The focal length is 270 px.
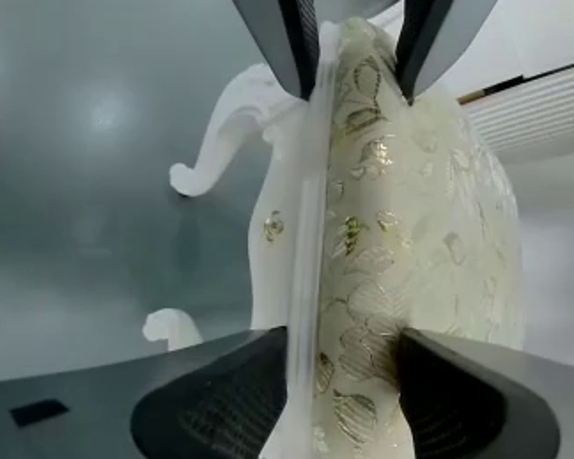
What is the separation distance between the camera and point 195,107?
42.4 centimetres

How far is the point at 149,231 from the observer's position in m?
0.366

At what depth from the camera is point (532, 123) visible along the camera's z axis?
303 mm

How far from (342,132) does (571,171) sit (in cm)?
87.0

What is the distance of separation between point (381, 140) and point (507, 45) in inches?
16.31

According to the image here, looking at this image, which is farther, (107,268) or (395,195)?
(107,268)

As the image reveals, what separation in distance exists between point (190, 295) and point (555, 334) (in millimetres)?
867

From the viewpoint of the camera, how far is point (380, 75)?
0.323 feet

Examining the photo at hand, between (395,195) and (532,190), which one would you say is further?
(532,190)

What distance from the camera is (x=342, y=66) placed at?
0.102 metres

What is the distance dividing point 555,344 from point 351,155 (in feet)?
2.772

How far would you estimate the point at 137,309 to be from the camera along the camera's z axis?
0.344m

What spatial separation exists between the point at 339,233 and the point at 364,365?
4.8cm

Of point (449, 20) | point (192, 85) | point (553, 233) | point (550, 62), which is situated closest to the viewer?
point (449, 20)

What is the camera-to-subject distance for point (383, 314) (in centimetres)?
8.8

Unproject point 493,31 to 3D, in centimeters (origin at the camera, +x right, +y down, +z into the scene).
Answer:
(30.8, -31.2, 26.9)

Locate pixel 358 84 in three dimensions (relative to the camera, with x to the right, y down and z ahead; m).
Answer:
(0.028, -0.061, 0.099)

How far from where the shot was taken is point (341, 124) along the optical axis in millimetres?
102

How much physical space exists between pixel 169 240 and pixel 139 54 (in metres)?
0.310

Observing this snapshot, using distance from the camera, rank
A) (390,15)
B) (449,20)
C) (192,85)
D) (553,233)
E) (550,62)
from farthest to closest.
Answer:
(390,15), (553,233), (192,85), (550,62), (449,20)

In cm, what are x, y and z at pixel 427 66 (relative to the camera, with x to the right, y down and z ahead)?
(5.6, -6.8, 8.8)

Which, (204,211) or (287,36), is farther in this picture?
(204,211)

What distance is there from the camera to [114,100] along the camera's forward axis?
0.356m
